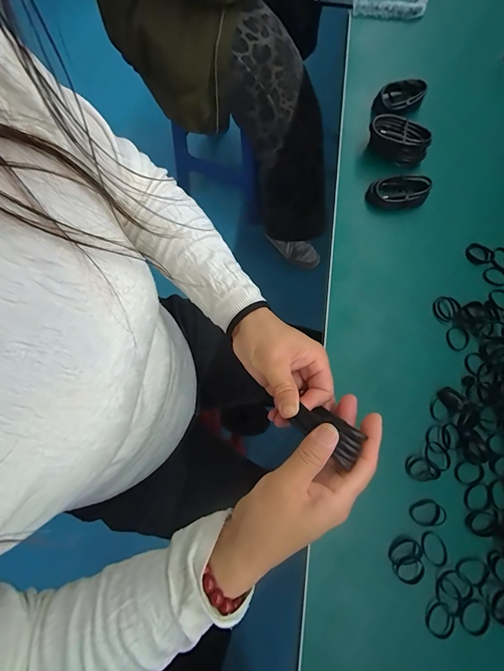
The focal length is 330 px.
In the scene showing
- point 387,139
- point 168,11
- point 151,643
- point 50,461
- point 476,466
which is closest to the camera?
point 50,461

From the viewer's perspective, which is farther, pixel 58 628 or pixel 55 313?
pixel 58 628

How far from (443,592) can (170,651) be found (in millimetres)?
243

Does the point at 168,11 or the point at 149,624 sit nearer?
the point at 149,624

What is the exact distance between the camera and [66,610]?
250 millimetres

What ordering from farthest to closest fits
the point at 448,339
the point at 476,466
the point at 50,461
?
1. the point at 448,339
2. the point at 476,466
3. the point at 50,461

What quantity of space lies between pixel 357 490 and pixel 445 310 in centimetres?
25.1

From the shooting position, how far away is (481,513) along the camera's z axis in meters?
0.32

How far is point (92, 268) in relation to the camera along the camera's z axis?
0.22 m

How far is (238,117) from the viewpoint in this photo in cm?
80.9

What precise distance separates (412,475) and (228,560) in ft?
0.68

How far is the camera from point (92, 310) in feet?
0.72

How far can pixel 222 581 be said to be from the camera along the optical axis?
0.755ft

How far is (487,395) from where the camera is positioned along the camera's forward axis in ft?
1.16

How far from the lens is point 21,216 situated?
188mm

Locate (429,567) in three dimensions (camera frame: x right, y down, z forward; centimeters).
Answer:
(16.7, 21.9, 31.5)

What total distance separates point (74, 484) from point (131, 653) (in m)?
0.12

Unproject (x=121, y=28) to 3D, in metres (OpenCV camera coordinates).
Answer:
(-0.271, -0.635, 0.692)

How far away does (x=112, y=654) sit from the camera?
0.741 ft

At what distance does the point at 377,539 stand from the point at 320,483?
139 mm

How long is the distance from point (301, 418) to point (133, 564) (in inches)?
7.20

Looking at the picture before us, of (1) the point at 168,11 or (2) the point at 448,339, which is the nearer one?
(2) the point at 448,339

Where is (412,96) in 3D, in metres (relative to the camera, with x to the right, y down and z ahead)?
(0.223, -0.332, 0.466)
